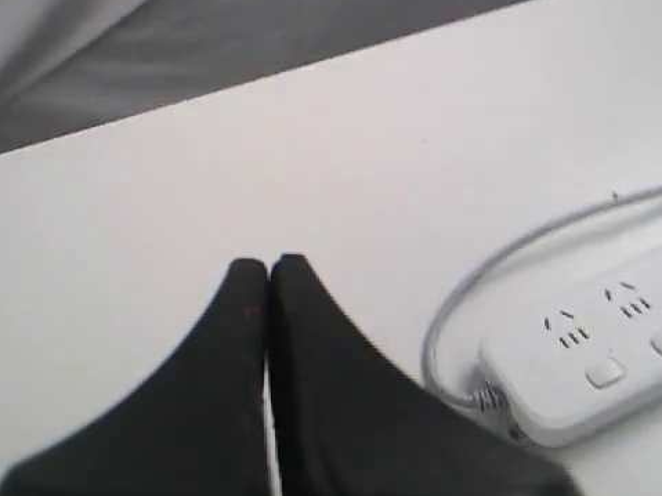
(1) Would shifting the gripper to the right, as the camera sees it, shrink its sideways misalignment with the power strip?
A) no
B) yes
Solution: B
(2) Suppose a toy car drives from the power strip straight to the photo's right side. Does it have to cross the middle of the photo?
A) yes
B) no
Solution: B
